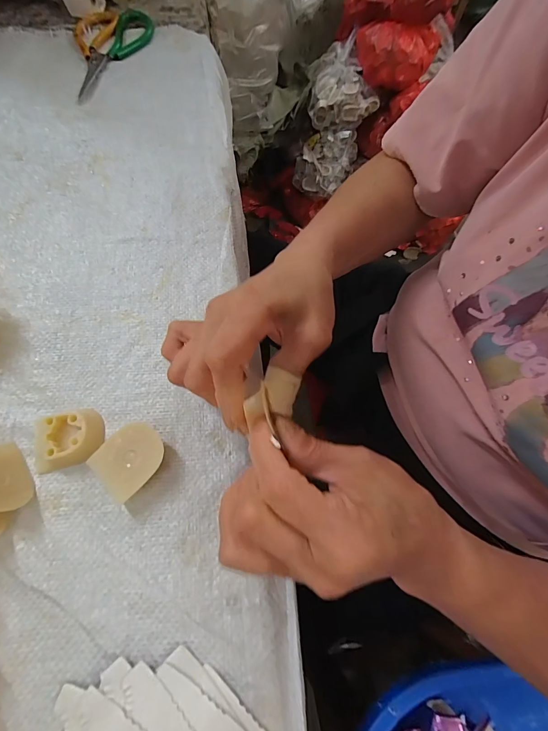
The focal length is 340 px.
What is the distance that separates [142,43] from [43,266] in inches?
14.18

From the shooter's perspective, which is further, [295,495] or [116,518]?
[116,518]

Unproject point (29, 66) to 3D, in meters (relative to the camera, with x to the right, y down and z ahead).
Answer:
(-0.305, -0.373, 0.368)

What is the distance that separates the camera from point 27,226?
305 millimetres

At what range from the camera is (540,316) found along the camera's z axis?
201mm

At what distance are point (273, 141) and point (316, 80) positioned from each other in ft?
0.68

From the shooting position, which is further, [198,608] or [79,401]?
[79,401]

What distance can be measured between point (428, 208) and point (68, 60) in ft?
1.57

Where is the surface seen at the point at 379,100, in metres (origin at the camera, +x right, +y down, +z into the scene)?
(0.310, -0.796, 0.962)

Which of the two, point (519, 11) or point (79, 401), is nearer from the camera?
point (519, 11)

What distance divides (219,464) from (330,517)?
11.5cm

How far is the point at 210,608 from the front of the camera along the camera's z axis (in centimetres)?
22.4

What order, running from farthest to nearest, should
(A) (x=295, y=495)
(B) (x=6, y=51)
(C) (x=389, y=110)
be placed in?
(C) (x=389, y=110) → (B) (x=6, y=51) → (A) (x=295, y=495)

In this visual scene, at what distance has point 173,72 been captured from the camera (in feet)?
1.26

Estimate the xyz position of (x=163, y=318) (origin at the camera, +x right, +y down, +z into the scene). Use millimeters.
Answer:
(-96, -42, 285)

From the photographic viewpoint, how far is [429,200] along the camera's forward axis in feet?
0.87

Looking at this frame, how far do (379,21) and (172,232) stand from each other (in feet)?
3.44

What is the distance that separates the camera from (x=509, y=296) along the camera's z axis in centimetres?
20.7

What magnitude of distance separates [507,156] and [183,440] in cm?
28.7

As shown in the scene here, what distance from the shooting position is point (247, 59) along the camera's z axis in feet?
2.72

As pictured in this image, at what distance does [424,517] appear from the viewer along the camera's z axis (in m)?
0.18

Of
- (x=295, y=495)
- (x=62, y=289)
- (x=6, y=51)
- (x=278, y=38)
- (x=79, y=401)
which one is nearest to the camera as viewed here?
(x=295, y=495)

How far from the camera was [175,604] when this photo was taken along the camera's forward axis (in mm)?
224
